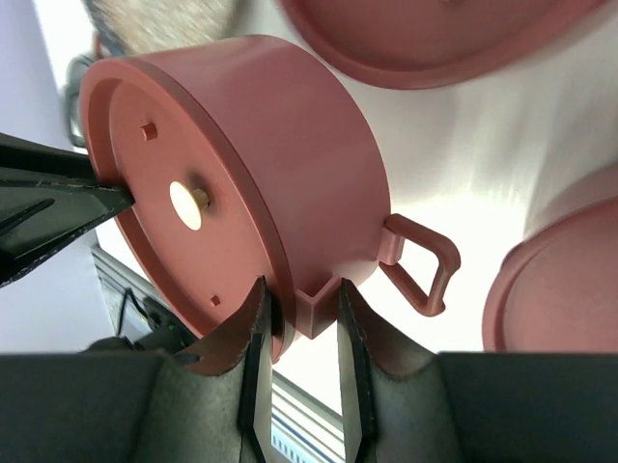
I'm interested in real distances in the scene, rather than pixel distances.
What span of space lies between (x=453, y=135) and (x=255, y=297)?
17.1 cm

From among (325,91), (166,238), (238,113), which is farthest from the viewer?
(166,238)

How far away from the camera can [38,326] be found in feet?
2.39

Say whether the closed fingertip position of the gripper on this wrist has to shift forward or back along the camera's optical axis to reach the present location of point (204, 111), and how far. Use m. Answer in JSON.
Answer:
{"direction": "back", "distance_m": 0.034}

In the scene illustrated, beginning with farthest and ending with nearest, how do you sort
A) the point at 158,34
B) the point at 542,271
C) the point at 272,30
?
1. the point at 158,34
2. the point at 272,30
3. the point at 542,271

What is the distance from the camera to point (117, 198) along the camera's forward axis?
7.96 inches

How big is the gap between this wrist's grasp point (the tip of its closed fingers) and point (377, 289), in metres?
0.17

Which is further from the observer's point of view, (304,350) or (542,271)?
(304,350)

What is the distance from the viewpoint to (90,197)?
0.20 meters

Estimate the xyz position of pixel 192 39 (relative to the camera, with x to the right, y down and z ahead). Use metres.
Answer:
(-0.108, -0.176, 0.336)

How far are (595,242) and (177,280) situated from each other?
207 mm

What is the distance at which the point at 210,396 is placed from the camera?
0.157 feet

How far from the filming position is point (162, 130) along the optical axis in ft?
0.51

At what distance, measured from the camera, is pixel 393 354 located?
0.244 ft

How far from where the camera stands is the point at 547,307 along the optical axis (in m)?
0.17

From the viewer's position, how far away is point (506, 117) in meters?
0.21

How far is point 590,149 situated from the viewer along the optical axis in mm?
188

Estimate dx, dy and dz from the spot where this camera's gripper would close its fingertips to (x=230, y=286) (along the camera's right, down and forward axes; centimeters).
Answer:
(-3.7, 0.5, 3.0)

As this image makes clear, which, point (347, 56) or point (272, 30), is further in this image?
point (272, 30)

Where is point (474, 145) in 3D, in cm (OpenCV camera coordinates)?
(9.6, -5.4, 22.3)

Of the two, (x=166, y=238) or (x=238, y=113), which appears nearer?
(x=238, y=113)

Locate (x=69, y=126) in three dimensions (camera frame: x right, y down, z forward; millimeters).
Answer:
(-323, -144, 496)

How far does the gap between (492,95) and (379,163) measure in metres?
0.11

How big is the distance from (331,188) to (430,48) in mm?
138

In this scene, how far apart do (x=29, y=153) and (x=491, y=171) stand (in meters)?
0.26

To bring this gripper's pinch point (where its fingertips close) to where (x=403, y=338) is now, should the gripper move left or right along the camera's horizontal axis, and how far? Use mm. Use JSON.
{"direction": "right", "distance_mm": 23}

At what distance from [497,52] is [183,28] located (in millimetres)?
273
